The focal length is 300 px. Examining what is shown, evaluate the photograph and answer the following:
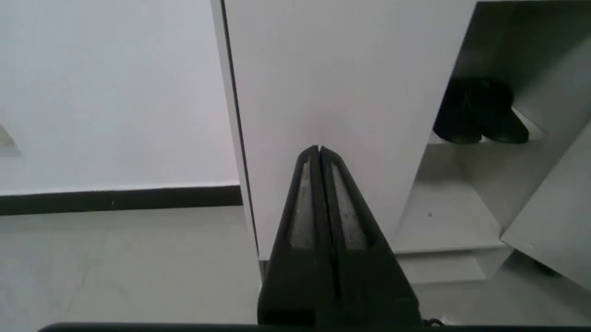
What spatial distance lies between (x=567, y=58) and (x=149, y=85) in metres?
0.68

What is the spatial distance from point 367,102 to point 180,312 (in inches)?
21.09

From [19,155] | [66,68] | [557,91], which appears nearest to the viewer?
[557,91]

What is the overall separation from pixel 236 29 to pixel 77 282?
662mm

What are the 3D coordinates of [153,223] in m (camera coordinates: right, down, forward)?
(-0.344, 0.131, 0.741)

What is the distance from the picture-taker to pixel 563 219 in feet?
1.50

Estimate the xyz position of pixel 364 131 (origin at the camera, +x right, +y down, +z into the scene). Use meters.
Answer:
(0.083, -0.046, 0.363)

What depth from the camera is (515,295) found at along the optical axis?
624mm

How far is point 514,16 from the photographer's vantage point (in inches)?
20.63

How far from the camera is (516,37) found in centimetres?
52.1

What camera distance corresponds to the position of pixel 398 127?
0.36 meters

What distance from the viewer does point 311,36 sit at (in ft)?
0.93

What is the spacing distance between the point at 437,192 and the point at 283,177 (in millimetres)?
405

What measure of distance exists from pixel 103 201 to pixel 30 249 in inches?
7.14

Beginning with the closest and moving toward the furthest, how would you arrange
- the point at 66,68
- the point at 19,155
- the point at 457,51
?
the point at 457,51, the point at 66,68, the point at 19,155

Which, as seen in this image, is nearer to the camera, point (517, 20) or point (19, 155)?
point (517, 20)

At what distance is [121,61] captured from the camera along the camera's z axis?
1.774ft

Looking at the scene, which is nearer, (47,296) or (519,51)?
(519,51)

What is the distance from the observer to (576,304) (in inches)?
24.09

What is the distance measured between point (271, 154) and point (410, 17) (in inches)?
8.02

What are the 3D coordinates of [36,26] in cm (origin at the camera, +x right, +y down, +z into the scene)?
(-42.5, -23.7, 49.9)

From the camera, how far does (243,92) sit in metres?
0.31

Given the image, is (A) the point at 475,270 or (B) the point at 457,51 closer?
(B) the point at 457,51
